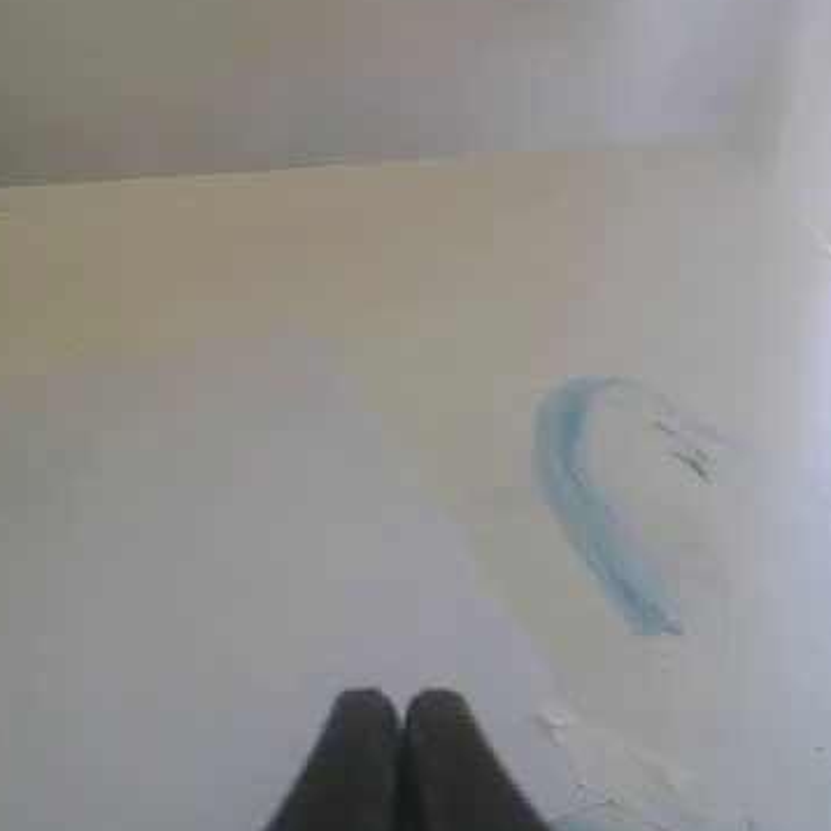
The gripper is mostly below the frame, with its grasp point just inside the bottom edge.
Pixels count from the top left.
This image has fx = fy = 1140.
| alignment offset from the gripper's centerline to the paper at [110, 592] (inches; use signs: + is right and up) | [-3.4, -3.7] |
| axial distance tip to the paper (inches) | 9.5 |
